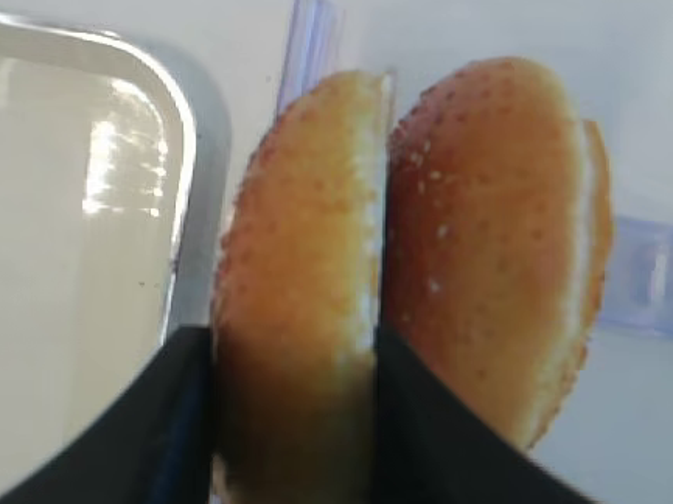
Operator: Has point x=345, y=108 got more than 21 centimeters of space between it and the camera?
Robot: No
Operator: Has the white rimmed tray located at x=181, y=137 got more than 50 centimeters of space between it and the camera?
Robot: No
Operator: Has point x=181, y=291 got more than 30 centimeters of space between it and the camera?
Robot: No
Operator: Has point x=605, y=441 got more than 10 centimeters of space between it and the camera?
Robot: Yes
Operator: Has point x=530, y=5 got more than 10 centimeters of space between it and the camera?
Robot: Yes
